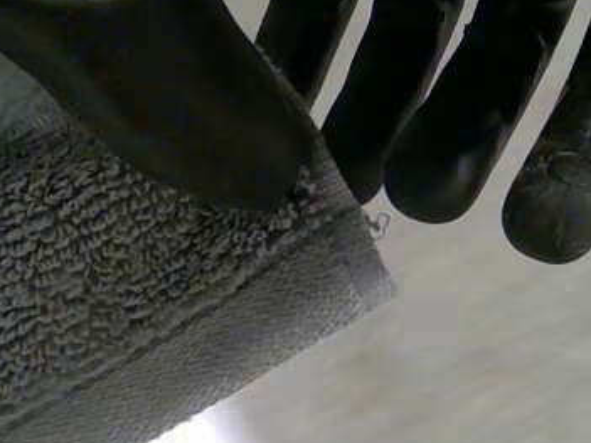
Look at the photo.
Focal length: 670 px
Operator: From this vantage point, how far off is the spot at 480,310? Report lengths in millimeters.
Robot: 561 millimeters
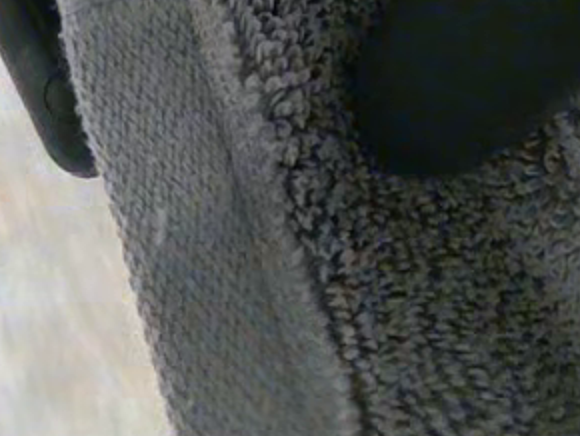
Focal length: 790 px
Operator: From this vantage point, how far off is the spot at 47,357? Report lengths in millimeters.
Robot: 597 millimeters
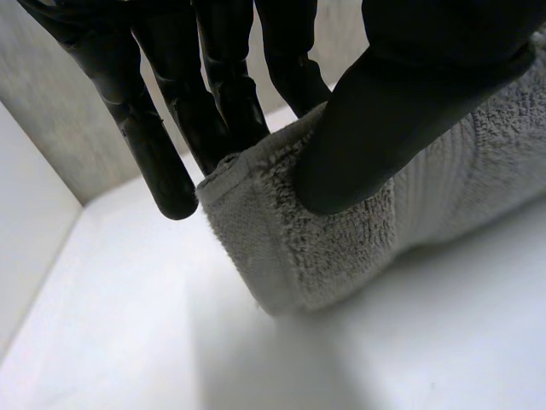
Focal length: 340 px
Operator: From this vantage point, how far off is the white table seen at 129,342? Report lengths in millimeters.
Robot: 342 millimeters
